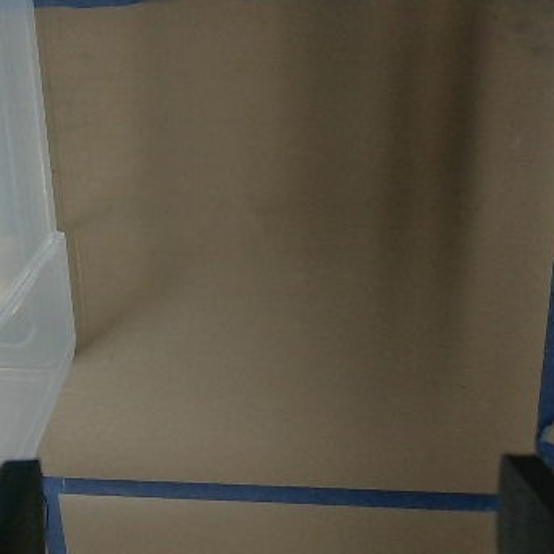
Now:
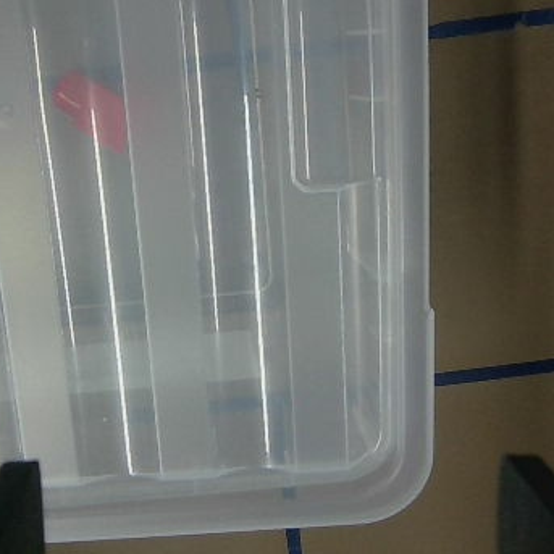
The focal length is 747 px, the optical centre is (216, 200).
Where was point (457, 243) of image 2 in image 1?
[301, 314]
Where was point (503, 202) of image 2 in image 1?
[375, 264]
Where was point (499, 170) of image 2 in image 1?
[372, 215]
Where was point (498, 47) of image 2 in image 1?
[380, 18]
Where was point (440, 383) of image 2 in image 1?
[269, 499]
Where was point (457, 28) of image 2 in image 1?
out of view
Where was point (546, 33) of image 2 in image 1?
[467, 0]
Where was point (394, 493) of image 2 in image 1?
out of view
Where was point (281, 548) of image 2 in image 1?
out of view
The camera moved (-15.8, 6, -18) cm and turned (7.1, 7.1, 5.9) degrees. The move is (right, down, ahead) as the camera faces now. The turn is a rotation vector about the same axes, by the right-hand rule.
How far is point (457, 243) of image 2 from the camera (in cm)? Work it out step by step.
In image 1: (301, 314)
Lens distortion: small
With the camera's turn undone = (301, 314) rotated by (-7.1, -7.1, -5.9) degrees = (225, 405)
Parallax in x = 225 - 457 = -232 px
Pixels from centre = 225 - 216 = 9 px
Depth = (focal length * move right - pixels from centre * move ahead) / parallax = (747 * (-15.8) - 9 * (-18)) / (-232) = (-11802.6 - (-162)) / (-232) = -11640.6 / (-232) = 50.2 cm
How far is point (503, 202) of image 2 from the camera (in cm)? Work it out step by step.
In image 1: (375, 264)
Lens distortion: small
With the camera's turn undone = (375, 264) rotated by (-7.1, -7.1, -5.9) degrees = (293, 344)
Parallax in x = 293 - 503 = -210 px
Pixels from centre = 293 - 216 = 77 px
Depth = (focal length * move right - pixels from centre * move ahead) / parallax = (747 * (-15.8) - 77 * (-18)) / (-210) = (-11802.6 - (-1386)) / (-210) = -10416.6 / (-210) = 49.6 cm
